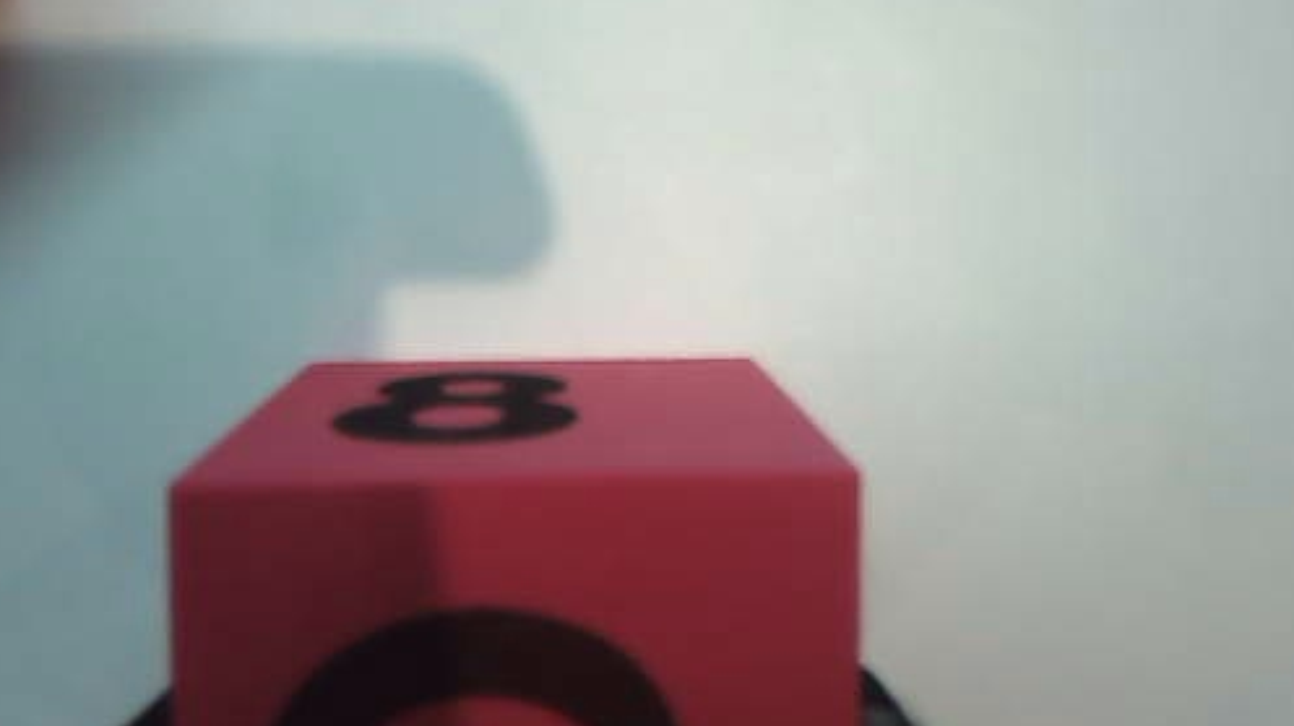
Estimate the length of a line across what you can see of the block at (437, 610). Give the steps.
Actual size: about 4.8 cm
Endpoints: (173, 610), (855, 610)
Size in the image = 855 - 173 = 682 px
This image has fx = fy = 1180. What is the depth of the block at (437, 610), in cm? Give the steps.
Distance from the camera = focal length * actual size / size in the image = 1180 * 4.8 / 682 = 8.3 cm
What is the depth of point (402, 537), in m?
0.083
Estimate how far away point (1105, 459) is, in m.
0.141
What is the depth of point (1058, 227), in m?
0.138
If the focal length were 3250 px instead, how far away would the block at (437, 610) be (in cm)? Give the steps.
Distance from the camera = focal length * actual size / size in the image = 3250 * 4.8 / 682 = 22.9 cm
